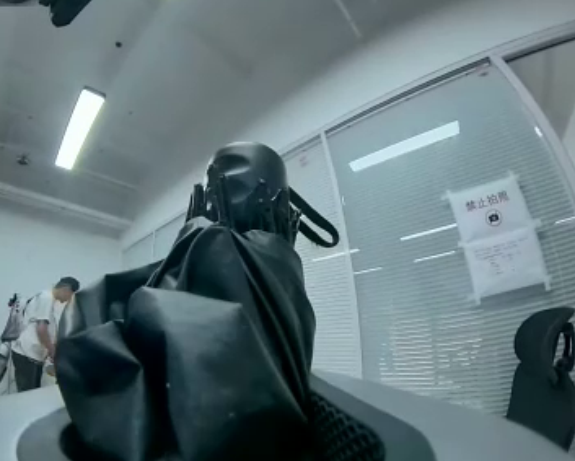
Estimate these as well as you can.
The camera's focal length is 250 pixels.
Q: Find out if the point at (321, 109) is farther than 300 centimetres from the camera
Return a boolean.
A: false
Q: Say whether the point at (114, 70) is located less than 100 centimetres from the camera that shot this. Return a boolean.
A: false
Q: What is the distance between the camera and the point at (373, 127)? A rough figure will do. Say it as you would aloud.
A: one hundred forty-two centimetres
Q: How much deeper does the point at (266, 127) sit in the image than the point at (241, 201)? A rough figure will do. Say it as you would aloud.
A: one hundred eighty-five centimetres
